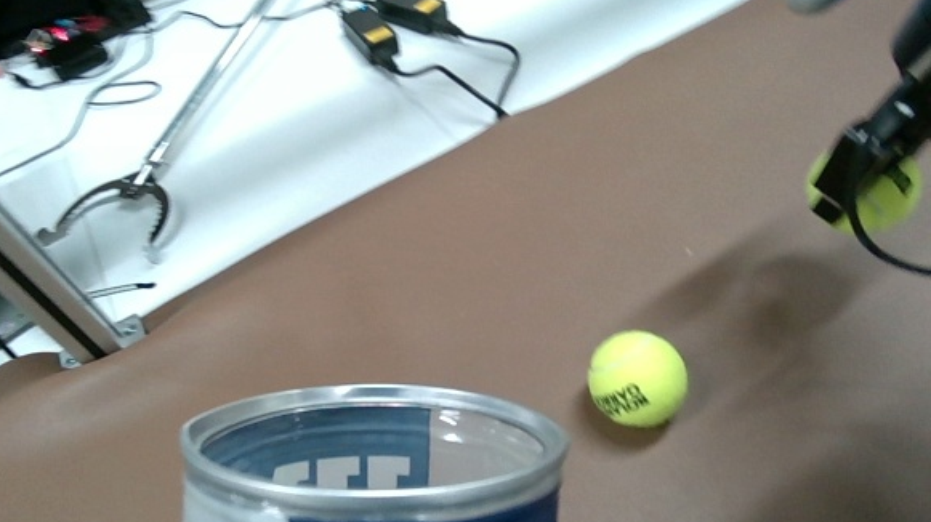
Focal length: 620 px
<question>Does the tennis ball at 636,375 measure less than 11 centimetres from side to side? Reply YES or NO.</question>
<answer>YES.</answer>
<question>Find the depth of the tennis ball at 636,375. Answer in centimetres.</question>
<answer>42.7 centimetres.</answer>
